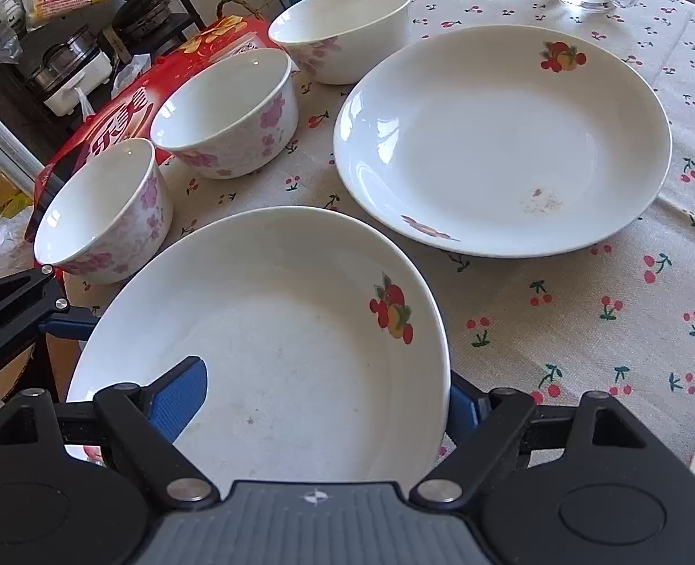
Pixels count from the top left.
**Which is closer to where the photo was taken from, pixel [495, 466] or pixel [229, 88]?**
pixel [495, 466]

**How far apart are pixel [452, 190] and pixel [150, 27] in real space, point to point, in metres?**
1.383 meters

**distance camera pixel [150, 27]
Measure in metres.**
1.110 meters

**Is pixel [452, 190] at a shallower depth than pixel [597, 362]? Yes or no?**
no

